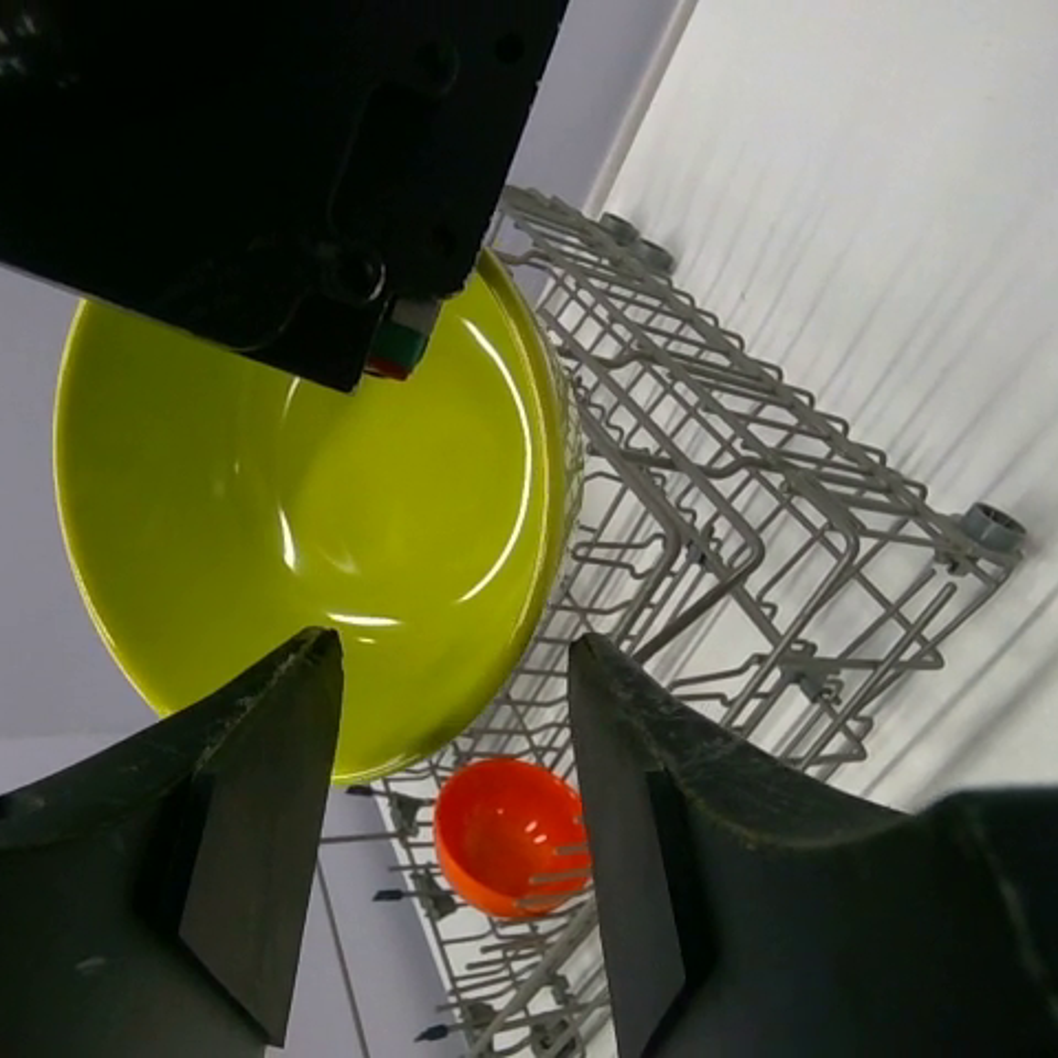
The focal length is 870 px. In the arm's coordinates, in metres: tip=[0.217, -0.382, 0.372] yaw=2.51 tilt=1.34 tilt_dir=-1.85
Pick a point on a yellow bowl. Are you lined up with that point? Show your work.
Yellow bowl: at (247, 505)
Where the gripper would land, going straight down: (497, 640)
Error right in the image ~ -0.061 m
Error up in the image ~ 0.037 m
Image right, in the arm's axes = (cos(yaw), sin(yaw)) = (cos(2.51), sin(2.51)) = (-0.807, 0.590)
Image up, in the arm's axes = (-sin(yaw), cos(yaw)) = (-0.590, -0.807)
Move = error right * image right + error up * image up = -0.061 * (-0.807, 0.590) + 0.037 * (-0.590, -0.807) = (0.027, -0.066) m
New position = tip + move = (0.217, -0.382) + (0.027, -0.066) = (0.244, -0.448) m
Length of the move = sqrt(0.027**2 + (-0.066)**2) = 0.071 m
Lined up (within 0.02 m)? 0.071 >= 0.02, so no
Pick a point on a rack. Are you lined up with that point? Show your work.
Rack: at (807, 534)
Where the gripper would land, going straight down: (497, 640)
Error right in the image ~ -0.166 m, ignoring height (the point only appears right of the landing spot because of the viewpoint)
Error up in the image ~ 0.107 m
Image right, in the arm's axes = (cos(yaw), sin(yaw)) = (cos(2.51), sin(2.51)) = (-0.807, 0.590)
Image up, in the arm's axes = (-sin(yaw), cos(yaw)) = (-0.590, -0.807)
Move = error right * image right + error up * image up = -0.166 * (-0.807, 0.590) + 0.107 * (-0.590, -0.807) = (0.071, -0.184) m
New position = tip + move = (0.217, -0.382) + (0.071, -0.184) = (0.288, -0.566) m
Length of the move = sqrt(0.071**2 + (-0.184)**2) = 0.197 m
Lined up (within 0.02 m)? 0.197 >= 0.02, so no
